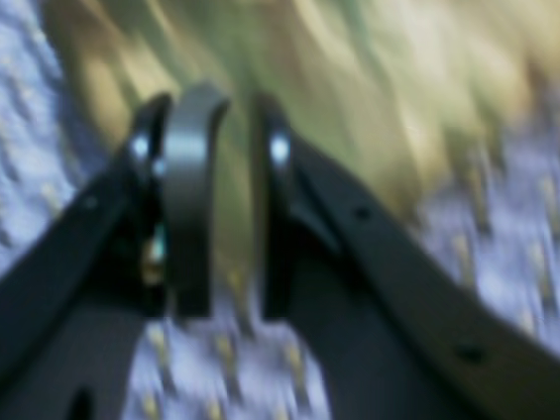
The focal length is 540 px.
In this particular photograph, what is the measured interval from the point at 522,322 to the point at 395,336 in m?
0.177

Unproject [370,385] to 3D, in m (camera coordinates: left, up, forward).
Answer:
(-0.012, -0.023, 0.075)

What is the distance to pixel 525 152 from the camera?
8.57 inches

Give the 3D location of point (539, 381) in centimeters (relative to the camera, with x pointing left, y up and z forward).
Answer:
(-2.5, -1.7, 5.7)

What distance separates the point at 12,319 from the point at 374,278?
0.044 m

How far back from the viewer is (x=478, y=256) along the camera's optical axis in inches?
8.67

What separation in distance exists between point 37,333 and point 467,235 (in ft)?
0.617

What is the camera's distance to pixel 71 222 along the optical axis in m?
0.081

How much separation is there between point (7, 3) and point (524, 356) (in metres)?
0.238

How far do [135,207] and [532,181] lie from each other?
17.7cm

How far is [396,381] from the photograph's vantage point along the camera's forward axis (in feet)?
0.221

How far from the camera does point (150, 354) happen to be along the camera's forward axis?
22.3cm

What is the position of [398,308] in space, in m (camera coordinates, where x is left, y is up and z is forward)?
(-0.014, -0.011, 0.066)

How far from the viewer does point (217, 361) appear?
0.224 metres

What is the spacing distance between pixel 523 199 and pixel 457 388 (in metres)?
0.181

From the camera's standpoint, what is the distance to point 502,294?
221 mm

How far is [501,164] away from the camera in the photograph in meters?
0.218

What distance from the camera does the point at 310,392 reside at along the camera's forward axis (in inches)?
8.86
